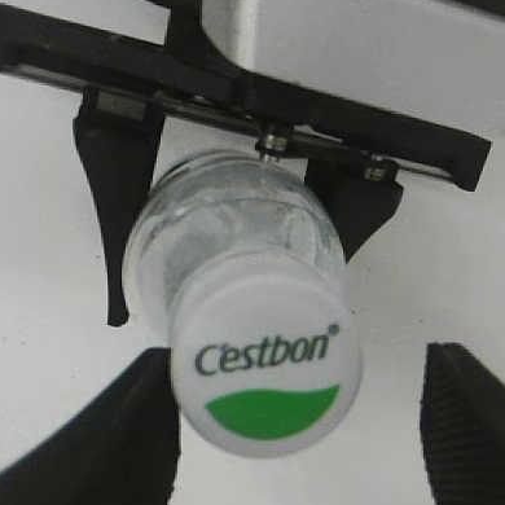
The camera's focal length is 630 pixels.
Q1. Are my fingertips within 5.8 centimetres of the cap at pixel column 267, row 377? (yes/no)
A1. yes

